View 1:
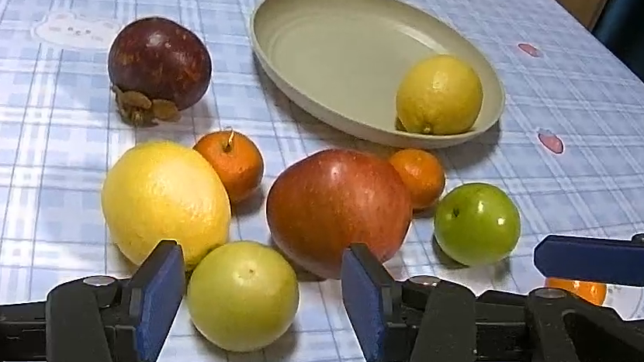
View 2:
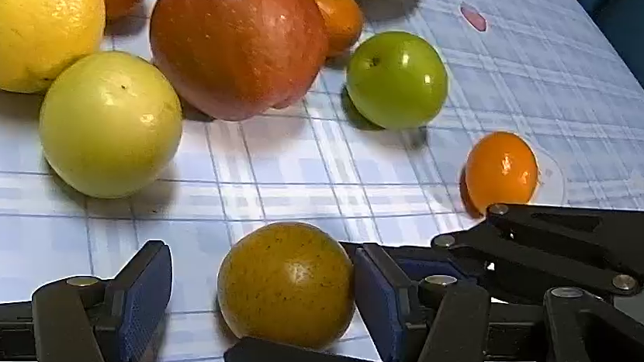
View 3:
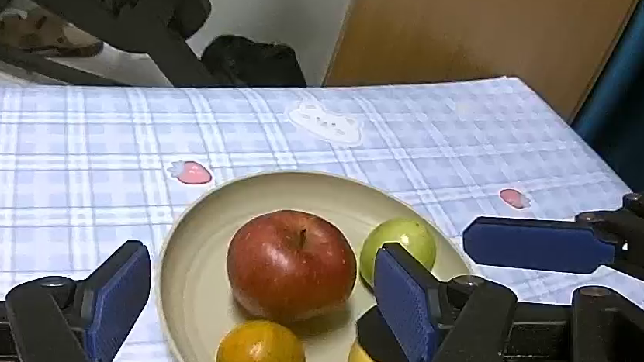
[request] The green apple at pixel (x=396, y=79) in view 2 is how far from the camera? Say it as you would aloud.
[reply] twenty-five centimetres
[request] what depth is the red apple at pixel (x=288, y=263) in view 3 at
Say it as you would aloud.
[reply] twenty-eight centimetres
